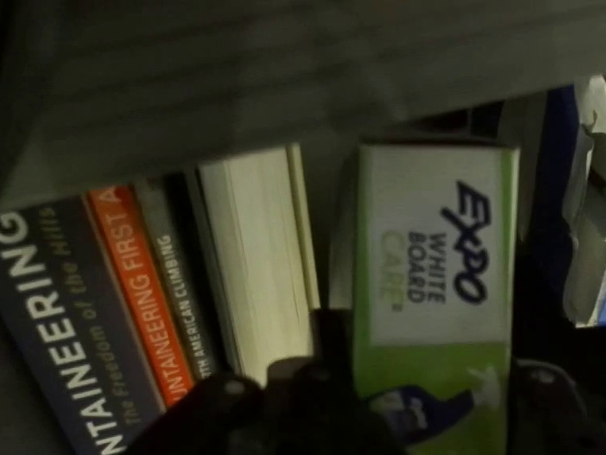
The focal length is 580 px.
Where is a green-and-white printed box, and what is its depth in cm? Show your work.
Location: (438, 188)
Edge pixels: (353, 308), (511, 314)
Apparent span = sqrt((511 - 353)**2 + (314 - 308)**2) = 158 px
Physical span ~ 3.5 cm
Depth = focal length * physical span / apparent span = 580 * 3.5 / 158 = 12.8 cm
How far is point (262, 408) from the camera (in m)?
0.122
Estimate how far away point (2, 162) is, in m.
0.078
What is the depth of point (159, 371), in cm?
19.5
